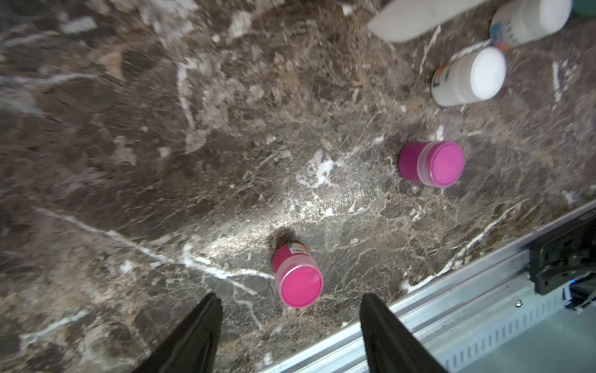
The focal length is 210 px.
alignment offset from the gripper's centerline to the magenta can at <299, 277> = Right by 1 cm, down by 3 cm.
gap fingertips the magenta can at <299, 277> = 5 cm.
